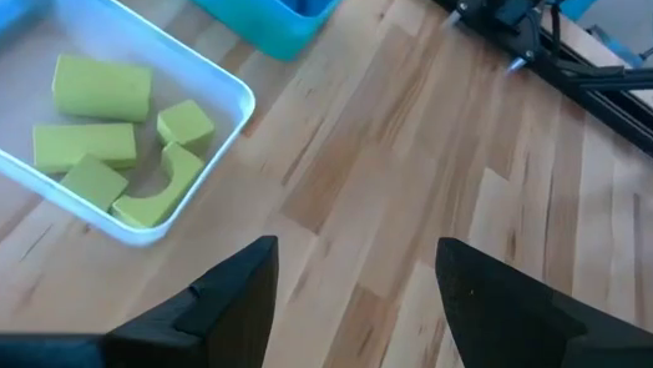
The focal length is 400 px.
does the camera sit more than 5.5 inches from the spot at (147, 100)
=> yes
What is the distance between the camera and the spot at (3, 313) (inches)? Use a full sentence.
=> Along the camera's viewing axis, the spot at (3, 313) is 9.2 inches out.
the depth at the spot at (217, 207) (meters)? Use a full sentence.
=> From the lens, the spot at (217, 207) is about 0.309 meters away.
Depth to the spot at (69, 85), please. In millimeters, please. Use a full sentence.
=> Looking through the camera, the spot at (69, 85) is about 272 millimeters away.
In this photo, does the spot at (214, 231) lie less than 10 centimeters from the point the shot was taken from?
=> no
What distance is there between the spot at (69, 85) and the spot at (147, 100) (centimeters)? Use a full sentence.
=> In the real scene, the spot at (69, 85) and the spot at (147, 100) are separated by 5.0 centimeters, point to point.
